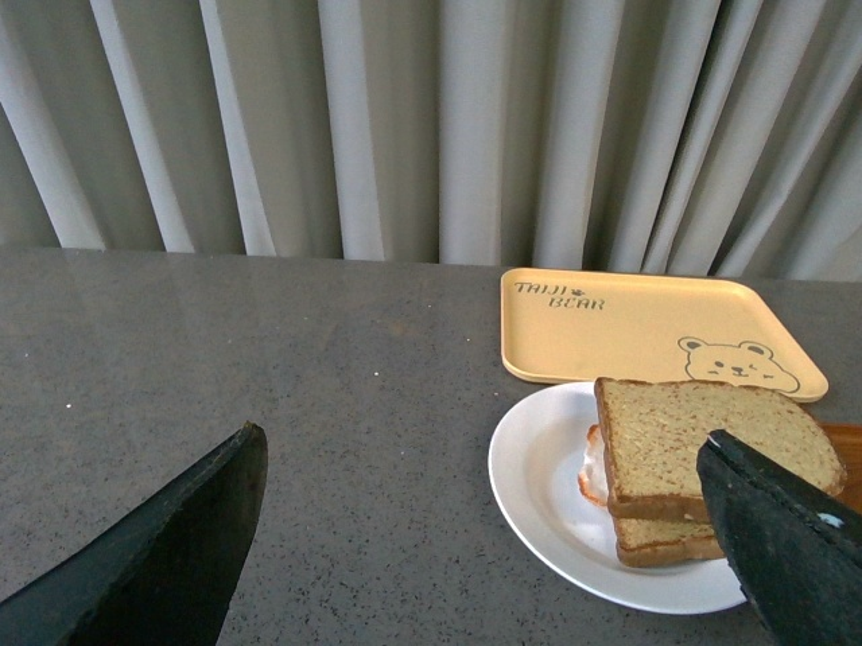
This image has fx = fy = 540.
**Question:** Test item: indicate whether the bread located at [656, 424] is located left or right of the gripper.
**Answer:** right

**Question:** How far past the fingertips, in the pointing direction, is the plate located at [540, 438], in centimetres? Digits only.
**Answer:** 24.3

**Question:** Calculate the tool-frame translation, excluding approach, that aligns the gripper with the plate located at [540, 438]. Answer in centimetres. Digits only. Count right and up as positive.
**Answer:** 7.8, -21.3

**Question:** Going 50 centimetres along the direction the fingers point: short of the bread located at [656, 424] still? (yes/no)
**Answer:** no

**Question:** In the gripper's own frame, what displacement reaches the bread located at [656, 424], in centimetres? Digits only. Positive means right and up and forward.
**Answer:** 14.7, -17.0, 20.8

